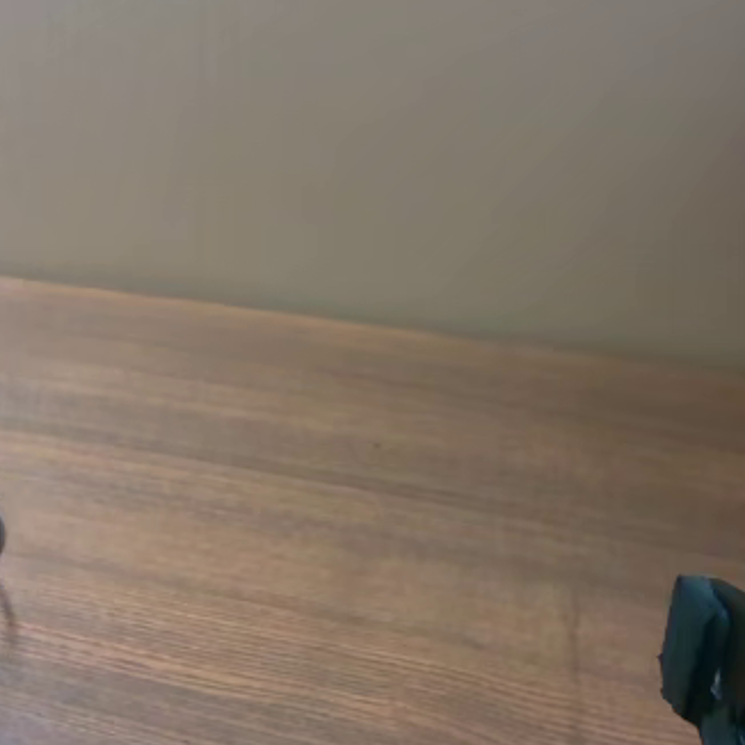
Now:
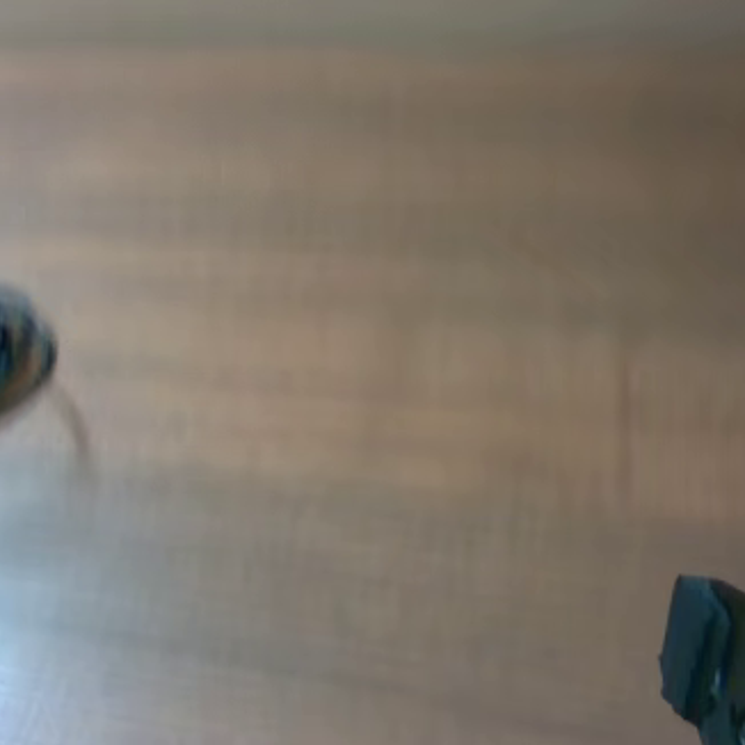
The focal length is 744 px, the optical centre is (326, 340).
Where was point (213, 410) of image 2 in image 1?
[159, 614]
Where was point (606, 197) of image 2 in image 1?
[554, 461]
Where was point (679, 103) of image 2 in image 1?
[615, 392]
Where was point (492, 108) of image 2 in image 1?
[450, 378]
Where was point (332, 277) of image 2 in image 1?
[293, 502]
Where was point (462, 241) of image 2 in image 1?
[420, 483]
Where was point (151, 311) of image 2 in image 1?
[109, 514]
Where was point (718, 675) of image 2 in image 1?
on the gripper
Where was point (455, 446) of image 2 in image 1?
[408, 675]
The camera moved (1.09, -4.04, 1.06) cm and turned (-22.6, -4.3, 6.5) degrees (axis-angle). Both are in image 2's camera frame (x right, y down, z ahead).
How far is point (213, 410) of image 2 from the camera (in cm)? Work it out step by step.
Same point in image 1: (159, 614)
Lens distortion: small
Without the rotation = (159, 614) rotated by (22.6, 4.3, -6.5) degrees = (240, 321)
Parallax in y = 321 - 410 = -89 px
Pixels from centre = 321 - 340 = -19 px
Depth = (focal length · move down - pixels from centre · move ahead) / parallax = (744 · (-4.04) - (-19) · 1.06) / (-89) = (-3005.76 - (-20.14)) / (-89) = -2985.62 / (-89) = 33.5 cm
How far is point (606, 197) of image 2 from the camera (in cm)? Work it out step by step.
Same point in image 1: (554, 461)
Lens distortion: small
Without the rotation = (554, 461) rotated by (22.6, 4.3, -6.5) degrees = (619, 131)
Parallax in y = 131 - 197 = -66 px
Pixels from centre = 131 - 340 = -209 px
Depth = (focal length · move down - pixels from centre · move ahead) / parallax = (744 · (-4.04) - (-209) · 1.06) / (-66) = (-3005.76 - (-221.54)) / (-66) = -2784.22 / (-66) = 42.2 cm
